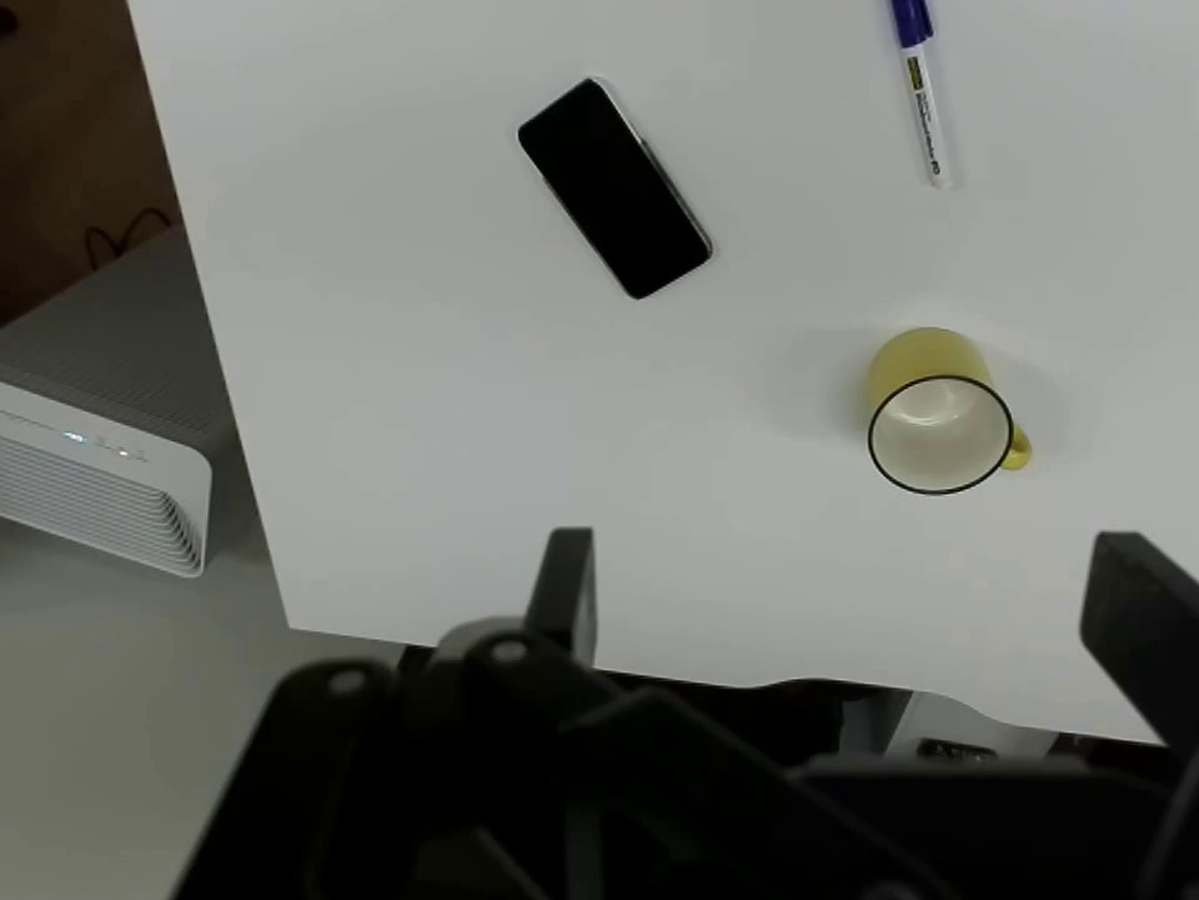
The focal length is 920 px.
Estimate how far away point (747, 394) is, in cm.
72.7
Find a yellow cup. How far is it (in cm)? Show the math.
Position in the image: (944, 429)
Edge pixels: (890, 341), (971, 486)
Apparent size = √((971 - 890)² + (486 - 341)²) = 166 px
Real size ≈ 12.0 cm
Distance from the camera = focal length · real size / apparent size = 920 · 12.0 / 166 = 66.5 cm
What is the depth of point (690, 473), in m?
0.775
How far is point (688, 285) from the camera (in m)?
0.680
